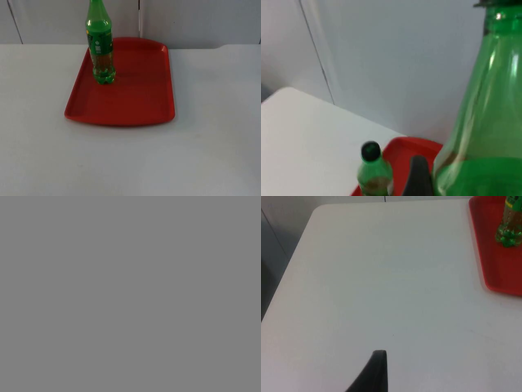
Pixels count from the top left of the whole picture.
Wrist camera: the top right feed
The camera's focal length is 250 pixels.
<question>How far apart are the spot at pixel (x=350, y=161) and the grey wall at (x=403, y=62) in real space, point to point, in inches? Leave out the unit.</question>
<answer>11.6</answer>
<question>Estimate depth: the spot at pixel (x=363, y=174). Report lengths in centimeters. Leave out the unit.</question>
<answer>41.2</answer>
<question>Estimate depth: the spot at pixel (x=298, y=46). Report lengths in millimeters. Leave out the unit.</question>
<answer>644</answer>
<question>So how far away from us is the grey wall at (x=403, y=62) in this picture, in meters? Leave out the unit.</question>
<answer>0.482</answer>
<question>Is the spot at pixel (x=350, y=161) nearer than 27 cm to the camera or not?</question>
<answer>no</answer>
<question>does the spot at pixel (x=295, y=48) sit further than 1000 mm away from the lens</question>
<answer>no</answer>
